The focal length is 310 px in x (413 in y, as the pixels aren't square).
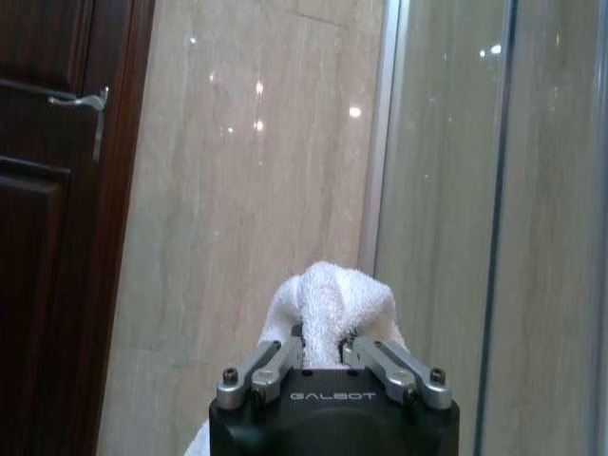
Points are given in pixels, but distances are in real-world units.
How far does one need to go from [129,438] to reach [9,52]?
2.574ft

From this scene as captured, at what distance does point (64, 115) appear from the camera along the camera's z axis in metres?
0.78

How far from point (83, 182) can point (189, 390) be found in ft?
1.58

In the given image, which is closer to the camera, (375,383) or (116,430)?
(375,383)

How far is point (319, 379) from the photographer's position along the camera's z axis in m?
0.13

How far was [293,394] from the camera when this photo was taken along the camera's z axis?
12.3cm

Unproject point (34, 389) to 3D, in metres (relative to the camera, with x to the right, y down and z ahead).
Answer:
(-0.681, 0.297, 0.759)

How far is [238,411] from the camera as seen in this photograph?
11.5 cm

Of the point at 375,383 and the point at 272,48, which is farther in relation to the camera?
the point at 272,48

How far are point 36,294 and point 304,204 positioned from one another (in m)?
0.69

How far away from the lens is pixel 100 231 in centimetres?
71.7

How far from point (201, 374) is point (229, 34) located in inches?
25.37

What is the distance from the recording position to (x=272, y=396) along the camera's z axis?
11.9cm

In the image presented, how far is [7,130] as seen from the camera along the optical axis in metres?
0.76

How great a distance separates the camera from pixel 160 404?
0.73 metres

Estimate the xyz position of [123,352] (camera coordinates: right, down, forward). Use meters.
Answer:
(-0.442, 0.221, 0.734)

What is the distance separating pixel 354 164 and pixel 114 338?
2.216 ft

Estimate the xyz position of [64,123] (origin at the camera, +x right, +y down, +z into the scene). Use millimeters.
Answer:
(-625, -206, 783)

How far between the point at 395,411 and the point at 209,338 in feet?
2.32

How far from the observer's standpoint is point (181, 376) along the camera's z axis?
741 millimetres
